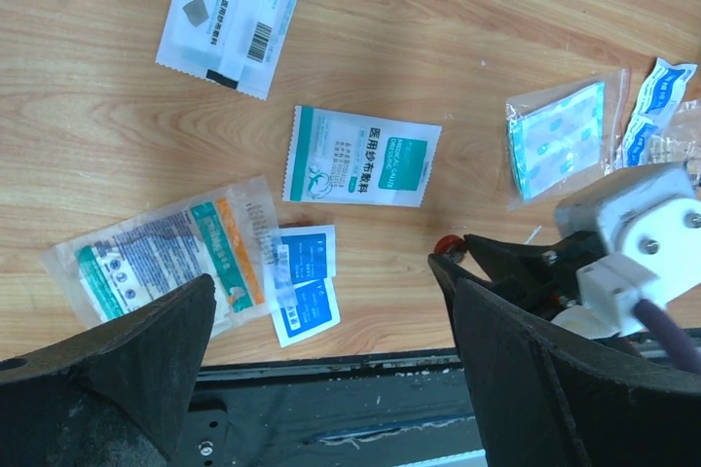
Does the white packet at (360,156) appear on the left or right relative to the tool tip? Right.
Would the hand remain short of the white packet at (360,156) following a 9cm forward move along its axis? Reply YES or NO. YES.
